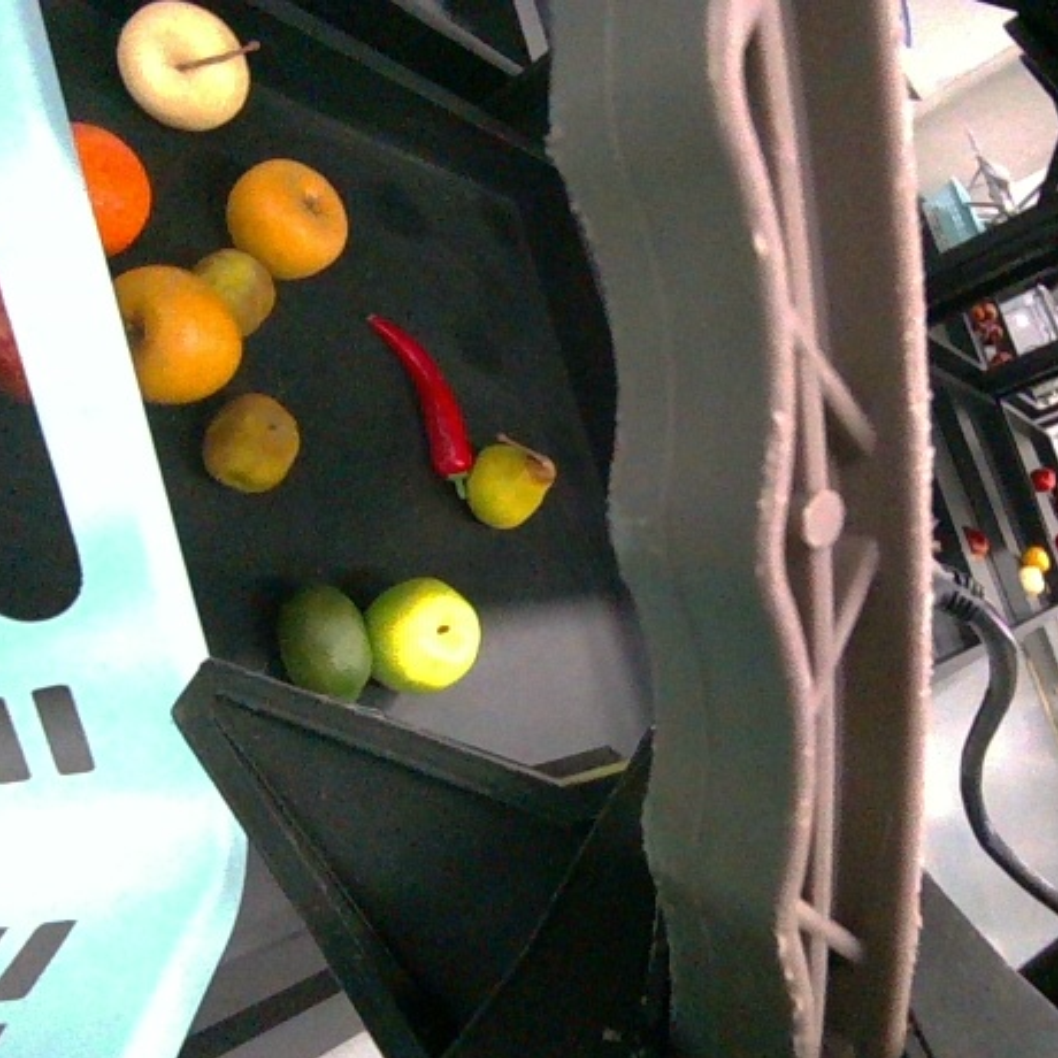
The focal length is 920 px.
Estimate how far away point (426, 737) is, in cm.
11.5
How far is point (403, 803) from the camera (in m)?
0.116
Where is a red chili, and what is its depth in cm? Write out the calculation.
Location: (428, 399)
Edges: (398, 328), (464, 477)
Apparent span = sqrt((464 - 398)**2 + (477 - 328)**2) = 163 px
Physical span ~ 13.0 cm
Depth = focal length * physical span / apparent span = 920 * 13.0 / 163 = 73.4 cm
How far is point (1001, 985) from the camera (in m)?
0.065
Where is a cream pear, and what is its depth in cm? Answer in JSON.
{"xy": [182, 60], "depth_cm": 59.1}
